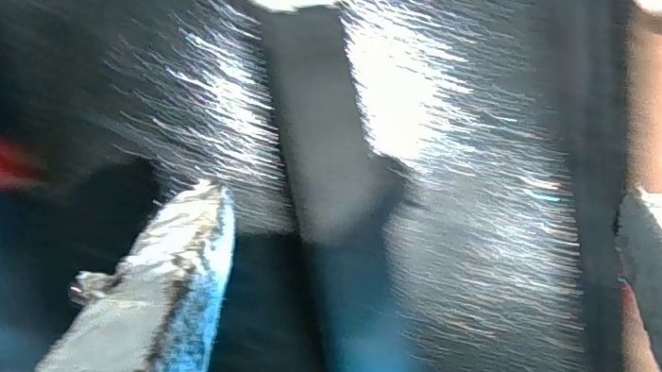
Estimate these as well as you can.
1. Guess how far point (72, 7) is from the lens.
11.4 in
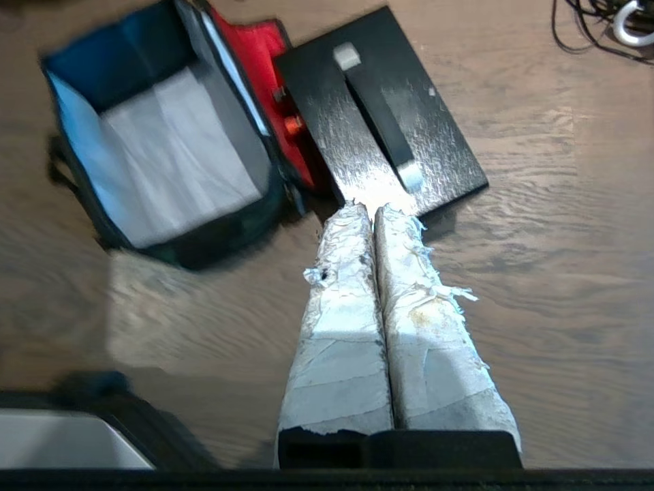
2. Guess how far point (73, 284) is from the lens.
26.2 in
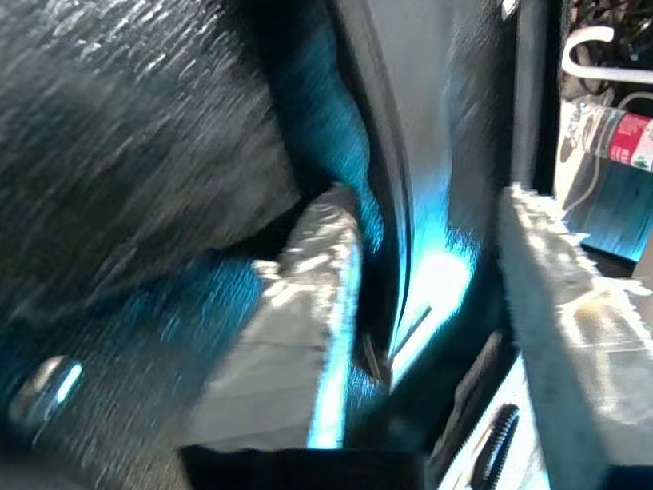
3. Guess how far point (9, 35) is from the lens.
6.2 in
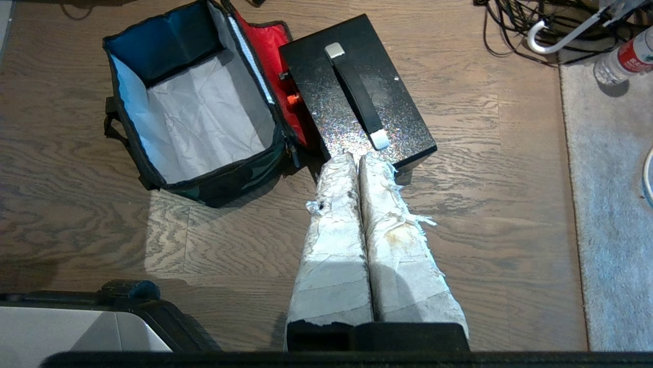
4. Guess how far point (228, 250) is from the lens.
25.1 in
